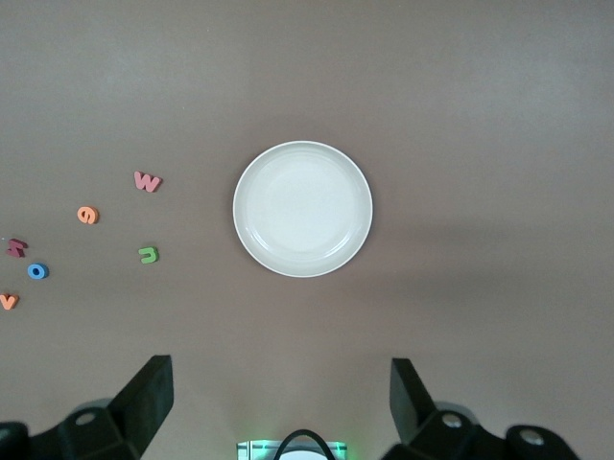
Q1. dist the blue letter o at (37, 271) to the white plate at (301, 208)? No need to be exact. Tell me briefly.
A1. Roughly 42 cm.

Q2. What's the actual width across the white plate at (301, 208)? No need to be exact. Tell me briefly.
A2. Something like 20 cm.

